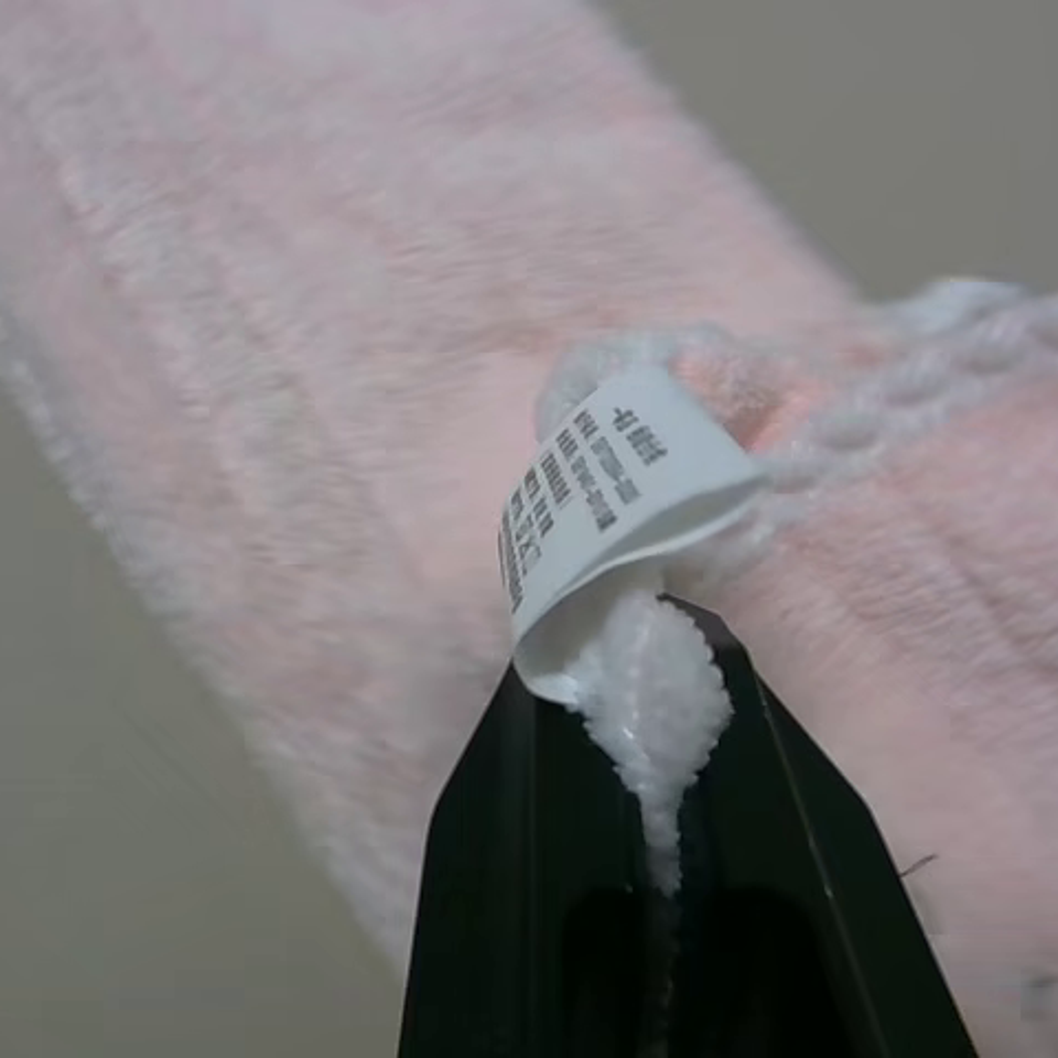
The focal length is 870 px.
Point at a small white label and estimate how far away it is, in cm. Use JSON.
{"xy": [638, 479], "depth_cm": 7.3}
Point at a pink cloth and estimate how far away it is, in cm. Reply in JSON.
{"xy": [274, 254], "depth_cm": 12.6}
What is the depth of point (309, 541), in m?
0.107
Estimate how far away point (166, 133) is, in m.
0.133
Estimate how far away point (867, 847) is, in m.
0.064
